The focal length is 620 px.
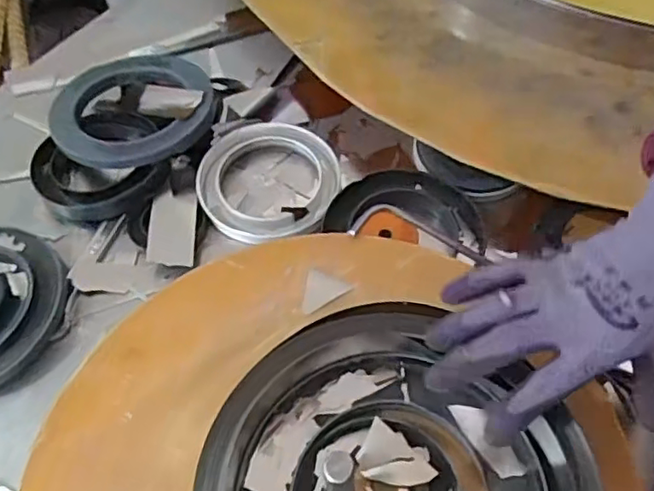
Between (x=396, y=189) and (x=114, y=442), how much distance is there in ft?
1.039

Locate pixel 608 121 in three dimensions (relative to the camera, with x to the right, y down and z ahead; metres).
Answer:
(0.264, -0.116, 0.567)

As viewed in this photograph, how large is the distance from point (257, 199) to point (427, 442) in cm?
29.4

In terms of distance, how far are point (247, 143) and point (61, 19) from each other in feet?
4.916

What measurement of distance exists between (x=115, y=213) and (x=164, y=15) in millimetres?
339

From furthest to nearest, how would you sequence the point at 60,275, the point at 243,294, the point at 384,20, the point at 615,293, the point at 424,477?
the point at 384,20
the point at 60,275
the point at 243,294
the point at 424,477
the point at 615,293

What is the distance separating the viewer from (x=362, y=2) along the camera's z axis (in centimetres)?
66.1

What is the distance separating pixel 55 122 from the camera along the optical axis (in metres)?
0.606

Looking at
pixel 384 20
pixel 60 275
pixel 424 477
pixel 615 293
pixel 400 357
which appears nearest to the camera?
pixel 615 293

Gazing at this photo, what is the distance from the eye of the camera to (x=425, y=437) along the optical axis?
407 mm

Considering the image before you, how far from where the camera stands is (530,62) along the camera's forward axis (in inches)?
23.75

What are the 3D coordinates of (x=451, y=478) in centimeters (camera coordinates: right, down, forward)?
(8.1, 15.1, 39.4)

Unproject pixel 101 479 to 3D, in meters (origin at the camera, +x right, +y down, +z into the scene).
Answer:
(-0.147, 0.154, 0.412)

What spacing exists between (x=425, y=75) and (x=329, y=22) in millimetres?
119

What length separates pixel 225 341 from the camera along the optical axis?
1.516 ft

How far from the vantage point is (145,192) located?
0.584 metres

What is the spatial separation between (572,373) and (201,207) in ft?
1.191

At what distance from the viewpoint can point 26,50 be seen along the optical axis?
1.633 metres

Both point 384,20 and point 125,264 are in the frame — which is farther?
point 384,20

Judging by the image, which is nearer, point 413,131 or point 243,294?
point 243,294

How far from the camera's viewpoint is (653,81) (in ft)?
1.946

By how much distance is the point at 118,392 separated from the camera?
1.464 feet

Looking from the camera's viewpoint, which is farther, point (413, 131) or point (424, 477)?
point (413, 131)
